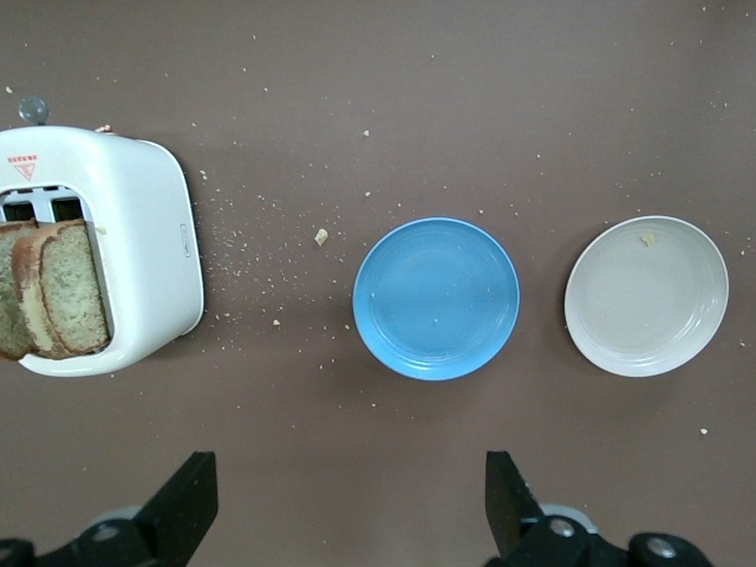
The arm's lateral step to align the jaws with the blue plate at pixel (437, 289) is 77 mm right.
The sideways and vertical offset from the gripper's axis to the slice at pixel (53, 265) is 241 mm left and 64 mm up.
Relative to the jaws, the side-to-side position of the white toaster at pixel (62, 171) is 258 mm left.
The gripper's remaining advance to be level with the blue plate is 397 mm.
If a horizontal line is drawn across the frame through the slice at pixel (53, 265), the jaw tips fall below it.
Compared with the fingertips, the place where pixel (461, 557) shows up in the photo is lower.
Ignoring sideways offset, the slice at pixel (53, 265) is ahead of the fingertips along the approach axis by 188 mm.
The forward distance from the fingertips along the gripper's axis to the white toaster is 228 mm.
